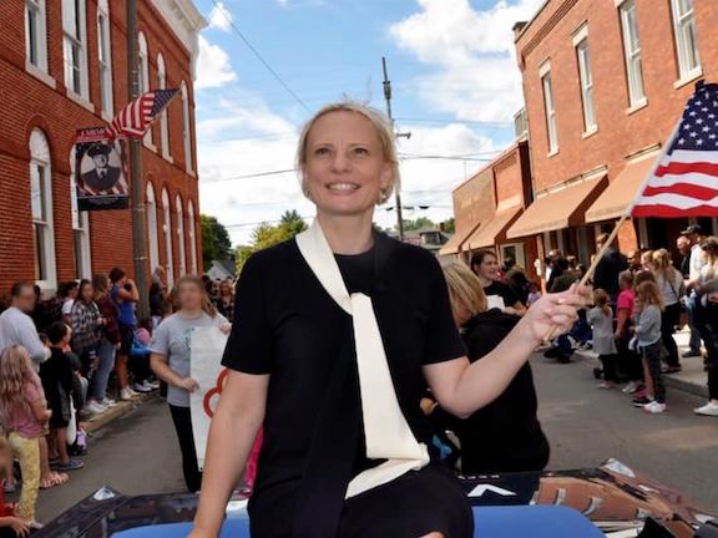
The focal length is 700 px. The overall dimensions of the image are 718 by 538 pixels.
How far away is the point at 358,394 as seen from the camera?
159 centimetres

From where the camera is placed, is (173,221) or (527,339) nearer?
(527,339)

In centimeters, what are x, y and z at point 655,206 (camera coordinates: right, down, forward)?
(126, -27, 301)

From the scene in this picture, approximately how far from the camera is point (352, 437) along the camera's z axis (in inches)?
61.1

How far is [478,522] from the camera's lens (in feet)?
8.75

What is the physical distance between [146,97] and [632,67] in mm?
10740

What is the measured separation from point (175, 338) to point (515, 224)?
19.1 meters

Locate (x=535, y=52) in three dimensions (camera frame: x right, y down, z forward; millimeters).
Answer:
(5500, -6752, 22020)

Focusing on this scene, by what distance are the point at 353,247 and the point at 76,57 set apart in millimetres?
15689

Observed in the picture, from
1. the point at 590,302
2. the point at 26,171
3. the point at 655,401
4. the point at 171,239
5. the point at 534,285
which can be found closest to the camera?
the point at 590,302

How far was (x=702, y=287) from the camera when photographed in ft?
28.9

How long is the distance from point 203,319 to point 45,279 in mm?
8662

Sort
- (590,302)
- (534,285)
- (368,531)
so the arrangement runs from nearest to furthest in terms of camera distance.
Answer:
(368,531) → (590,302) → (534,285)

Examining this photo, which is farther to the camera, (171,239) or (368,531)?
(171,239)

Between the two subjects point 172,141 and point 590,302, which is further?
point 172,141

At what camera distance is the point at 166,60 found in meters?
23.3

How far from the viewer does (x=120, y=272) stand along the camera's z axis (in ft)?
38.9

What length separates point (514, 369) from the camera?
1.68 meters

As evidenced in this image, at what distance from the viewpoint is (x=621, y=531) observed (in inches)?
104

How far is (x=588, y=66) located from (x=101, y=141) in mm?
12486

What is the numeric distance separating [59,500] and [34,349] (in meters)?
1.59

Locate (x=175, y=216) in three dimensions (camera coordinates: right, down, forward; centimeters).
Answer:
(-618, -178, 2340)

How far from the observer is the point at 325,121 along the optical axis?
1848 mm
